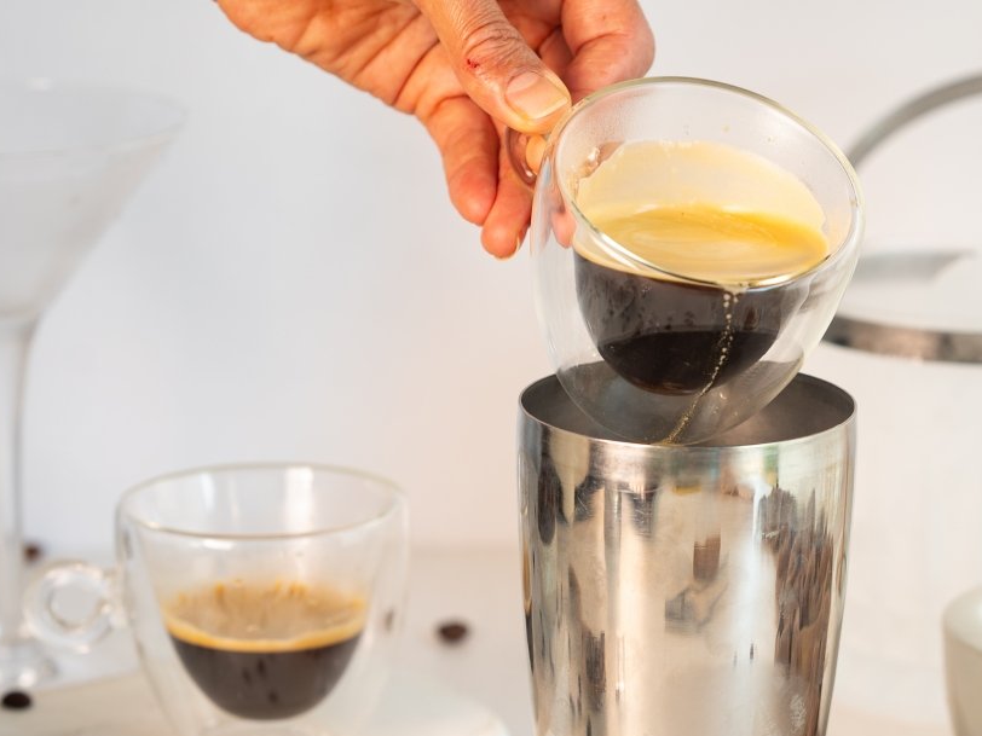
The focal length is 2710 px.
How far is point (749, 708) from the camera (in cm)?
69.2
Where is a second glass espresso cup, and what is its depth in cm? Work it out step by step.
Location: (250, 603)
Edge pixels: (30, 592), (402, 613)
Apparent size = √((402 − 30)² + (613 − 592)²) = 373 px
Physical size ≈ 11.1 cm
Depth = focal length × physical size ÷ apparent size = 2710 × 11.1 ÷ 373 = 80.6 cm
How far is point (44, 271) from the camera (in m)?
0.891
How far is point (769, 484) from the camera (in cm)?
67.5
